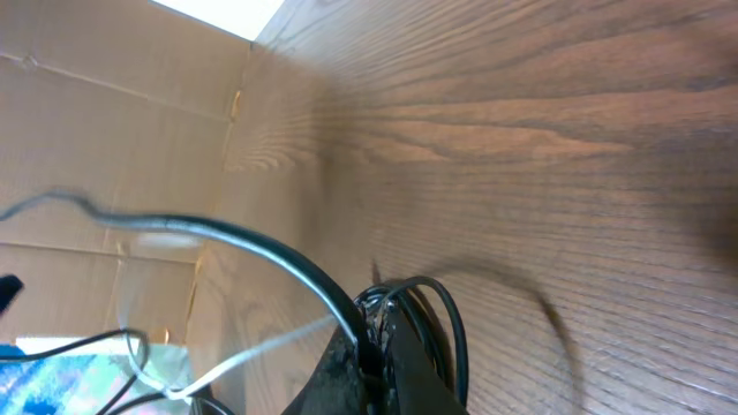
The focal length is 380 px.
[INFO] pixel 236,191 / pixel 612,315 distance (centimeters): 71.7
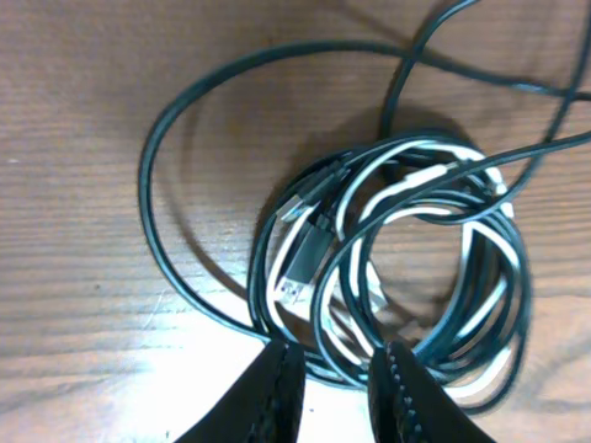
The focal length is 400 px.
[INFO] pixel 352,198 / pixel 72,323 distance (centimeters): 13.6
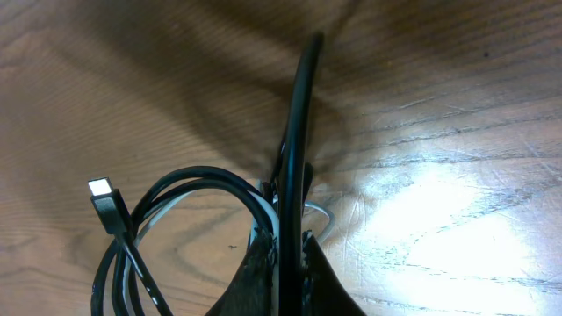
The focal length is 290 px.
[INFO] pixel 450,181 / pixel 328,14 distance (centimeters): 9.8
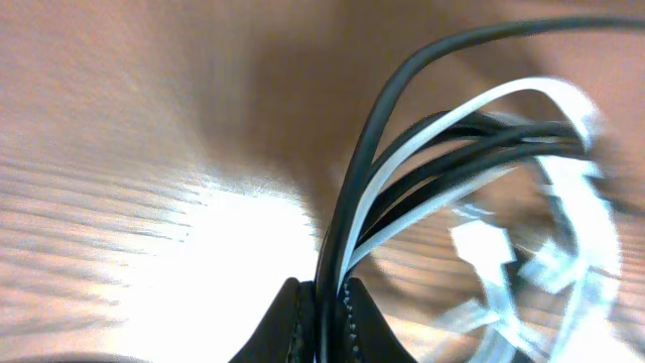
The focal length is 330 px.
[INFO] pixel 344,124 / pixel 277,135 distance (centimeters): 2.5
